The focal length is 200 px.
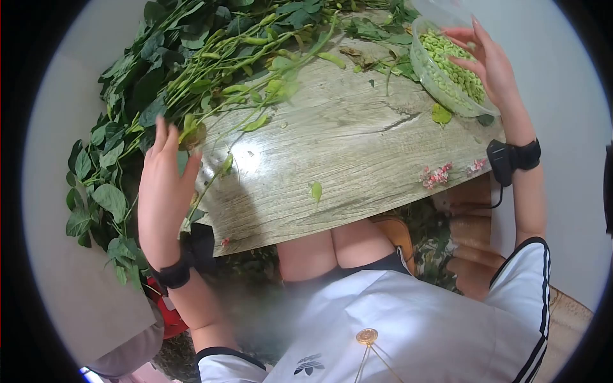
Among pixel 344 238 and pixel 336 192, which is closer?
pixel 336 192

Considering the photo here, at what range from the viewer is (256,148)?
28.7cm

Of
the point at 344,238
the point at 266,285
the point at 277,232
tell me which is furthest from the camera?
the point at 266,285

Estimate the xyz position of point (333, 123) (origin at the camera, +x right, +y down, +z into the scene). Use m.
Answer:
(0.021, -0.102, 0.287)

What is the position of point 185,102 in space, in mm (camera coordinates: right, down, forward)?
(-244, -159, 268)

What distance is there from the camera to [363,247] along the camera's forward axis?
0.446m

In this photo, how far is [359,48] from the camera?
298mm

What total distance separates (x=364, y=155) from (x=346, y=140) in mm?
34

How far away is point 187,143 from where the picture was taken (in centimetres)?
29.2

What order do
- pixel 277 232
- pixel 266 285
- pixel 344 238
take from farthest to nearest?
pixel 266 285, pixel 344 238, pixel 277 232

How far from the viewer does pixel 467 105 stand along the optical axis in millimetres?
270

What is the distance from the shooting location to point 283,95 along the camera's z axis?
0.955 ft

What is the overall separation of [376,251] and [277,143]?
1.099 ft

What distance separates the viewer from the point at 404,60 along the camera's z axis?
28.7 cm

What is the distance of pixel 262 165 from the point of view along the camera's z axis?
0.285 m

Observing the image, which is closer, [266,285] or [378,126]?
[378,126]

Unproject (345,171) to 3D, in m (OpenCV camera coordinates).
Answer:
(0.037, -0.027, 0.282)

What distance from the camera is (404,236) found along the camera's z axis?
583mm

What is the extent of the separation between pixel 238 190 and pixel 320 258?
9.78 inches

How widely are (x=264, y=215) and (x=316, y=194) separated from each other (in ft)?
0.271

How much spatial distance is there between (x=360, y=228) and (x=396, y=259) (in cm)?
13.0

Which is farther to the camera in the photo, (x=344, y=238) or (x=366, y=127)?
(x=344, y=238)

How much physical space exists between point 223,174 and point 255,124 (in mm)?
94
